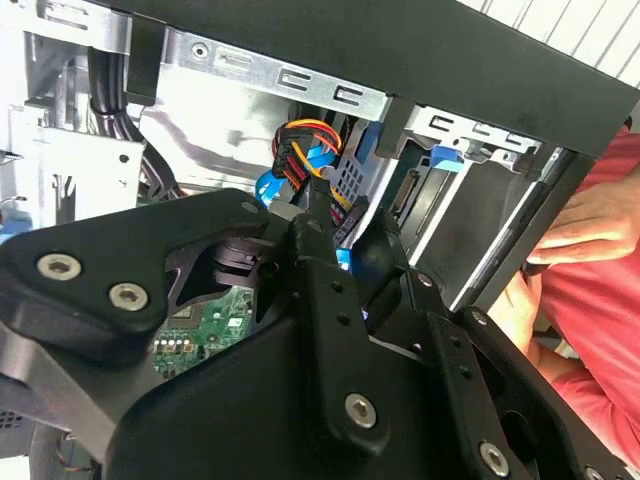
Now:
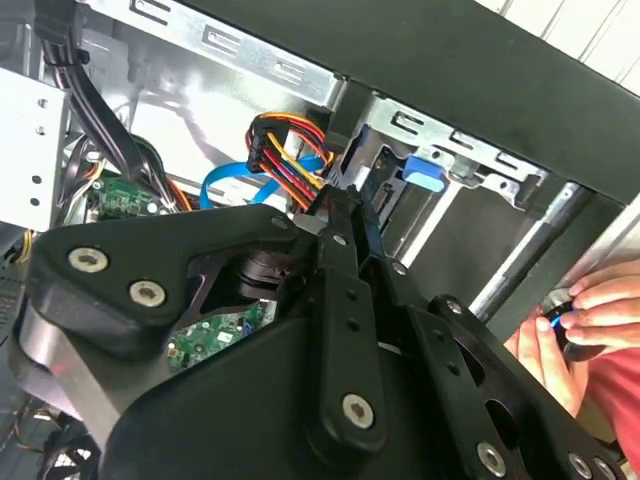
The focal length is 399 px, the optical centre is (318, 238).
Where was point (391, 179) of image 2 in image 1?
[418, 166]
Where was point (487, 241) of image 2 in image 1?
[482, 199]
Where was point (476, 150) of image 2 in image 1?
[492, 135]
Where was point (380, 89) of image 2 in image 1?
[424, 101]
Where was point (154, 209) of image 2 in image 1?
hidden
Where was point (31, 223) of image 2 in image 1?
hidden
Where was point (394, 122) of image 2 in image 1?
[431, 124]
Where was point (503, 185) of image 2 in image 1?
[505, 156]
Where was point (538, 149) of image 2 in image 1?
[538, 127]
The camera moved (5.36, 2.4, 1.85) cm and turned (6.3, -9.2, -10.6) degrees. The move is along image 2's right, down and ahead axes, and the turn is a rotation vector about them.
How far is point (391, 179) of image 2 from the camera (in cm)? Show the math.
In image 1: (418, 166)
Lens distortion: small
With the camera's turn undone = (418, 166) rotated by (-6.3, 9.2, 10.6) degrees = (496, 234)
Parallax in x = 496 − 391 = 105 px
Pixels from centre = 496 − 318 = 178 px
Depth = (focal length × move right − pixels from centre × move ahead) / parallax = (399 × 5.36 − 178 × 1.85) / 105 = (2138.64 − 329.3) / 105 = 1809.34 / 105 = 17.2 cm
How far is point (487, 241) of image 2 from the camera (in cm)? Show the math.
In image 1: (482, 199)
Lens distortion: small
With the camera's turn undone = (482, 199) rotated by (-6.3, 9.2, 10.6) degrees = (563, 281)
Parallax in x = 563 − 487 = 76 px
Pixels from centre = 563 − 318 = 245 px
Depth = (focal length × move right − pixels from centre × move ahead) / parallax = (399 × 5.36 − 245 × 1.85) / 76 = (2138.64 − 453.25) / 76 = 1685.39 / 76 = 22.2 cm
